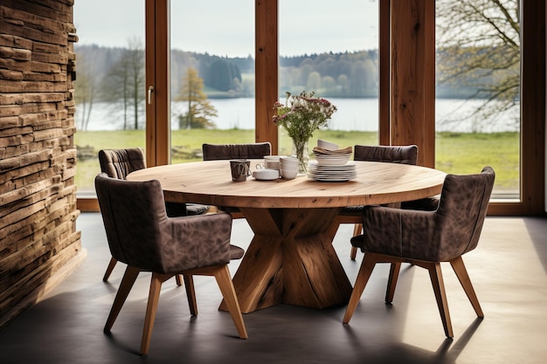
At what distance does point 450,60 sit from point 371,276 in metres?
3.14

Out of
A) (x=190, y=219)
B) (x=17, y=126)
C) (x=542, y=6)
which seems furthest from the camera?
(x=542, y=6)

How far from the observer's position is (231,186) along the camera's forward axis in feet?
12.4

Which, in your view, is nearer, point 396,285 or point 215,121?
point 396,285

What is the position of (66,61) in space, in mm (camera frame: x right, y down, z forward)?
(-1331, -777, 4887)

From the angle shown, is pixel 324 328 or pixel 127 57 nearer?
pixel 324 328

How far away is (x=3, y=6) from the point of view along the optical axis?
3.84 meters

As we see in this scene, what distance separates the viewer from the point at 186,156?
7.41 metres

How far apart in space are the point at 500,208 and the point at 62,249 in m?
4.19

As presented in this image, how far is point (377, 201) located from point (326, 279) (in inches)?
30.7

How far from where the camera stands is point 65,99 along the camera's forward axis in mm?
4953

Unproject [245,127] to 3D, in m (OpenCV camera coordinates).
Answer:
(-0.27, -0.53, 7.42)

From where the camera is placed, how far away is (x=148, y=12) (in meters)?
7.22

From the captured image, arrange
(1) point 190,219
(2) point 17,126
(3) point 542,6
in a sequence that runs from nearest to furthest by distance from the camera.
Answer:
(1) point 190,219 → (2) point 17,126 → (3) point 542,6

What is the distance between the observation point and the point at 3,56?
384cm

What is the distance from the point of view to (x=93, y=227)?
6625mm

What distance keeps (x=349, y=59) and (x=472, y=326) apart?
4046mm

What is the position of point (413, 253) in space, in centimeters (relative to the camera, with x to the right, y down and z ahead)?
(65, 33, 353)

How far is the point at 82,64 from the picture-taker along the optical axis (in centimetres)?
734

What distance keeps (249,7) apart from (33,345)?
461 cm

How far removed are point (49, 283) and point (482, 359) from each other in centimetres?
252

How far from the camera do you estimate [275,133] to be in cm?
732

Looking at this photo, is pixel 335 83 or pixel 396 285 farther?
pixel 335 83
